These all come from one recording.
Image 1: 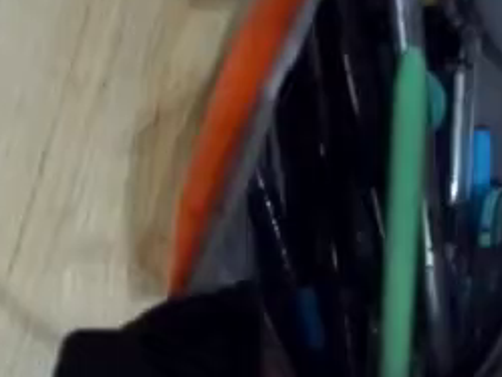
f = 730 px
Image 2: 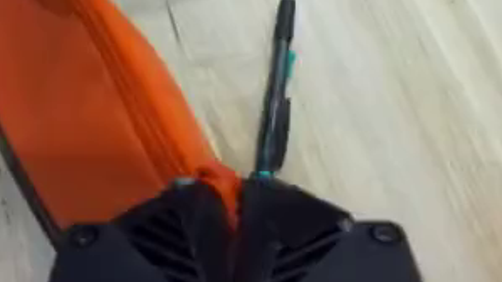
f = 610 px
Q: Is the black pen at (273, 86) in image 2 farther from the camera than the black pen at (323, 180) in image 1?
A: Yes
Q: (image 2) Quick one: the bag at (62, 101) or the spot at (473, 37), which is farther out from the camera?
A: The spot at (473, 37)
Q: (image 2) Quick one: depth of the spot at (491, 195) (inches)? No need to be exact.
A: 15 inches
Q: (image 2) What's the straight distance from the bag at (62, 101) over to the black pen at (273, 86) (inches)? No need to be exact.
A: 6 inches
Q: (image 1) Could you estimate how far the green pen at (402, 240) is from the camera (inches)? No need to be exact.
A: 9 inches
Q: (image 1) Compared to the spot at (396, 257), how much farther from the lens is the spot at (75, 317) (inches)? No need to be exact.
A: 2 inches
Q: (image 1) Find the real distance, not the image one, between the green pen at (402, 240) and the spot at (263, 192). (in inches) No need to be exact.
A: 2 inches
